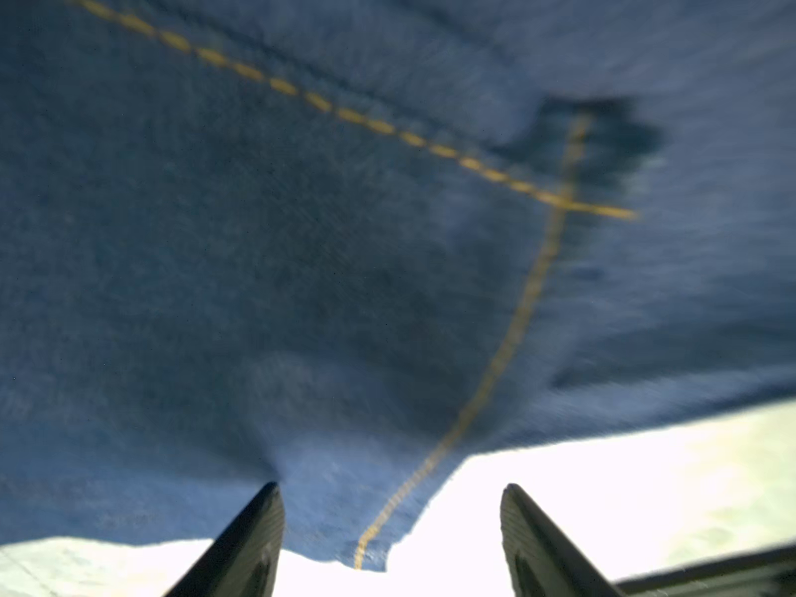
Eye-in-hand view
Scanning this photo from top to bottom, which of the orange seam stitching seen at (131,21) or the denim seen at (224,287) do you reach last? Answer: The denim
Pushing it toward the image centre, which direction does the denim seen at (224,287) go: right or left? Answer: Right
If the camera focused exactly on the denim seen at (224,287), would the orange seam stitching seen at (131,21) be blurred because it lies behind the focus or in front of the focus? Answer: In front of the focus
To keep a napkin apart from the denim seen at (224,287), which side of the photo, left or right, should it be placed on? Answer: Right
